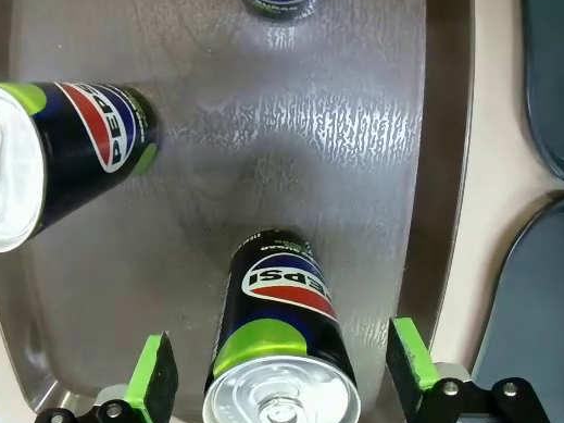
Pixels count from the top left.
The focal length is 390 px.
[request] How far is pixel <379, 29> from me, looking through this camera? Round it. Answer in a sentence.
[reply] Seen from the camera, pixel <379, 29> lies at a depth of 19 cm.
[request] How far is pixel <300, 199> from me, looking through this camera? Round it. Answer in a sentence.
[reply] Seen from the camera, pixel <300, 199> lies at a depth of 22 cm.
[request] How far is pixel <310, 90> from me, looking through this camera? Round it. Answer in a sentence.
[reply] Seen from the camera, pixel <310, 90> lies at a depth of 20 cm.
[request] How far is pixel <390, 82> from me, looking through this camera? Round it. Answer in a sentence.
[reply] Seen from the camera, pixel <390, 82> lies at a depth of 20 cm.
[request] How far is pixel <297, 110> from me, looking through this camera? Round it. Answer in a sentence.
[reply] Seen from the camera, pixel <297, 110> lies at a depth of 21 cm.
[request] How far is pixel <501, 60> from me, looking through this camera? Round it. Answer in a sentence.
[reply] Seen from the camera, pixel <501, 60> lies at a depth of 20 cm.
